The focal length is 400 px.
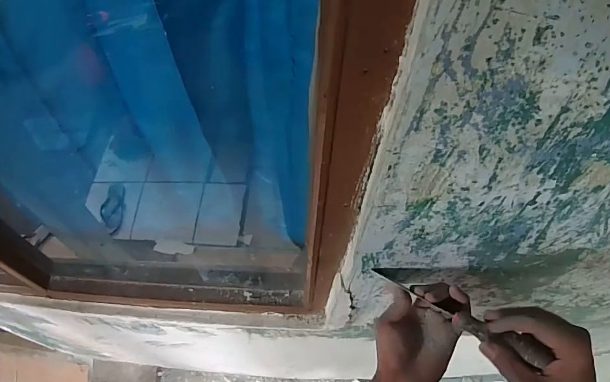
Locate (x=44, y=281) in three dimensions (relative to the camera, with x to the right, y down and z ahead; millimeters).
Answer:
(-481, 142, 605)

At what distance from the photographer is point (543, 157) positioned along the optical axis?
0.743ft

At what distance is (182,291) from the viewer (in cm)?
60.7

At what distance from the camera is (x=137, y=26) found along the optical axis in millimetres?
1620

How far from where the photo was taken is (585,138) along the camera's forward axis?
204mm

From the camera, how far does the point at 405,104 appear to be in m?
0.205

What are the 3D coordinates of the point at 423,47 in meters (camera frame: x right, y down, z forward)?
(0.053, -0.068, 0.172)

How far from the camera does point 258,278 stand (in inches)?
24.14

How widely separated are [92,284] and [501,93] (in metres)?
0.669

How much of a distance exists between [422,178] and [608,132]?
0.131 metres

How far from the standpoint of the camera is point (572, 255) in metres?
0.350

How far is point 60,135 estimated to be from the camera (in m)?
1.835

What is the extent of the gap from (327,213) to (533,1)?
242 mm

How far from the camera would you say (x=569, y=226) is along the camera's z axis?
0.992 feet

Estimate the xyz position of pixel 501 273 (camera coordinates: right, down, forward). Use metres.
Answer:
(0.220, 0.088, 0.403)
